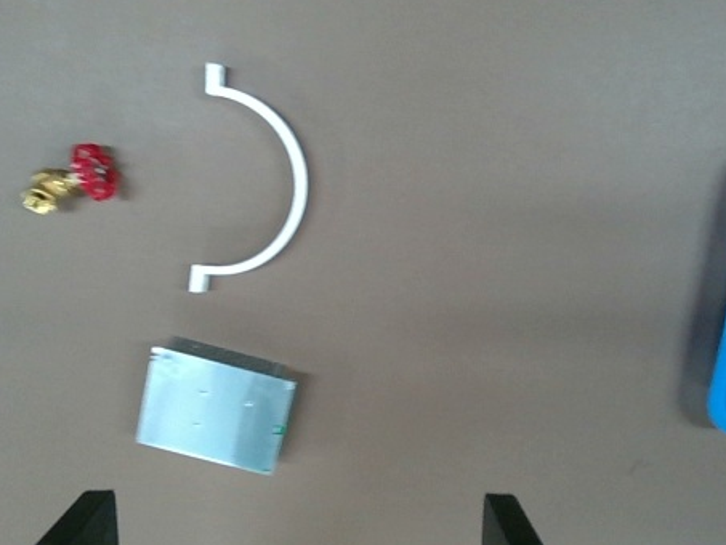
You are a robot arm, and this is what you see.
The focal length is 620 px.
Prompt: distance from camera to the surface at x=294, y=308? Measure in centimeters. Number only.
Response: 58.1

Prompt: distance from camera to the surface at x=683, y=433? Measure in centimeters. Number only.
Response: 61.1

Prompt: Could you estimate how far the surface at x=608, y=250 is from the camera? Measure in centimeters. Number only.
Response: 57.3

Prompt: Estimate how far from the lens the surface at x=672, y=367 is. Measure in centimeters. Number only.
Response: 59.7

